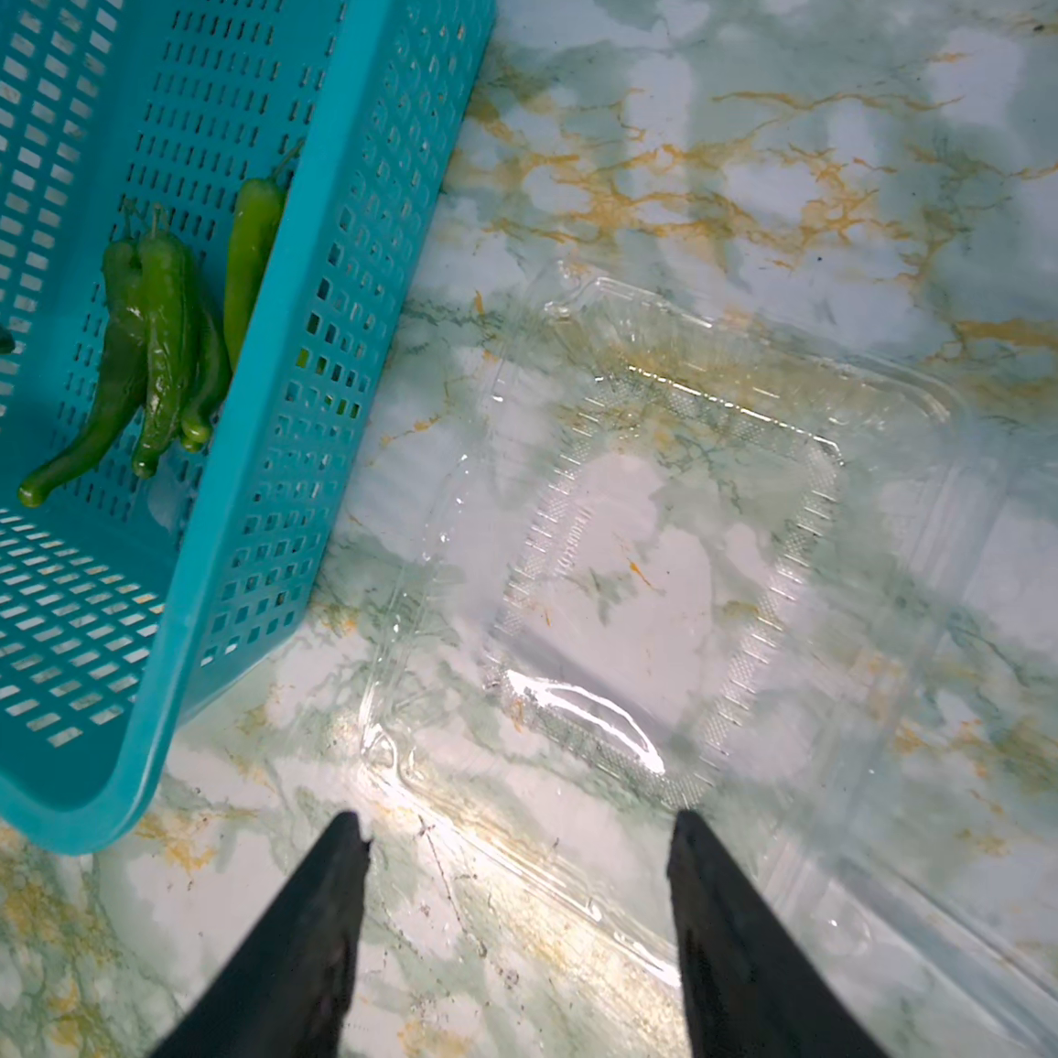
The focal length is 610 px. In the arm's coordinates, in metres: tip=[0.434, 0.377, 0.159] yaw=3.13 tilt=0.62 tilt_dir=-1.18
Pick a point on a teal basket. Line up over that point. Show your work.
Teal basket: at (65, 87)
Spot straight below the gripper: (601, 683)
Gap right in the picture ≈ -0.268 m
Gap up in the picture ≈ 0.266 m
Picture right, in the arm's axes = (cos(yaw), sin(yaw)) = (cos(3.13), sin(3.13)) = (-1.000, 0.012)
Picture up, in the arm's axes = (-sin(yaw), cos(yaw)) = (-0.012, -1.000)
Move = gap right · picture right + gap up · picture up = -0.268 · (-1.000, 0.012) + 0.266 · (-0.012, -1.000) = (0.265, -0.269) m
Goal = tip + move = (0.434, 0.377) + (0.265, -0.269) = (0.699, 0.108) m
Distance to move = √(0.265² + (-0.269)²) = 0.378 m
Lined up before moving (within 0.02 m)? 0.378 ≥ 0.02, so no
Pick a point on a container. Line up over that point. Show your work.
Container: at (706, 525)
Spot straight below the gripper: (601, 683)
Gap right in the picture ≈ 0.038 m
Gap up in the picture ≈ 0.055 m
Picture right, in the arm's axes = (cos(yaw), sin(yaw)) = (cos(3.13), sin(3.13)) = (-1.000, 0.012)
Picture up, in the arm's axes = (-sin(yaw), cos(yaw)) = (-0.012, -1.000)
Move = gap right · picture right + gap up · picture up = 0.038 · (-1.000, 0.012) + 0.055 · (-0.012, -1.000) = (-0.039, -0.055) m
Goal = tip + move = (0.434, 0.377) + (-0.039, -0.055) = (0.395, 0.322) m
Distance to move = √((-0.039)² + (-0.055)²) = 0.067 m
Lined up before moving (within 0.02 m)? 0.067 ≥ 0.02, so no
